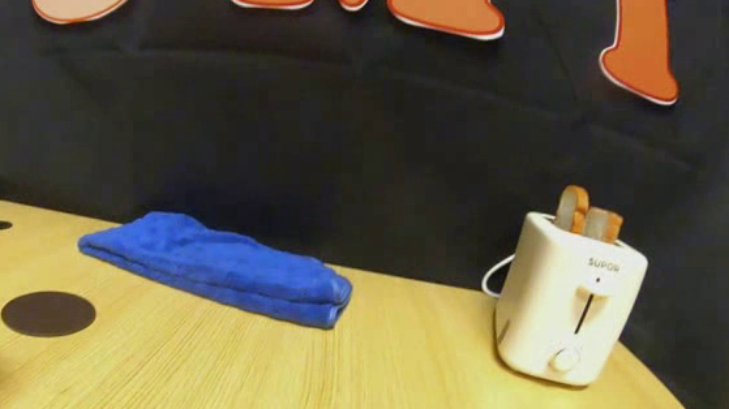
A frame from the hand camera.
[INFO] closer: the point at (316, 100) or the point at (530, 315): point at (530, 315)
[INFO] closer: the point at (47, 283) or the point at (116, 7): point at (47, 283)
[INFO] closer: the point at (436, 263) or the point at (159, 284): point at (159, 284)
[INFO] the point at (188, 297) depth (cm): 43.8
